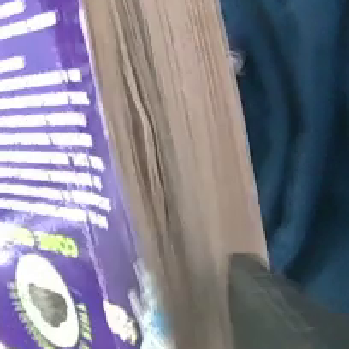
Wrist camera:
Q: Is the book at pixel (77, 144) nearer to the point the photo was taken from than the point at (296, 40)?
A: Yes.
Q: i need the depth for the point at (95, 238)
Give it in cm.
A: 16
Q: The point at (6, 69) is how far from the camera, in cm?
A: 16
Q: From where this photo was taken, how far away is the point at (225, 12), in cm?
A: 39
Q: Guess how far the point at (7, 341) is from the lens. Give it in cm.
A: 22
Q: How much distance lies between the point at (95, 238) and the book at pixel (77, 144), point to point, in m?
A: 0.02
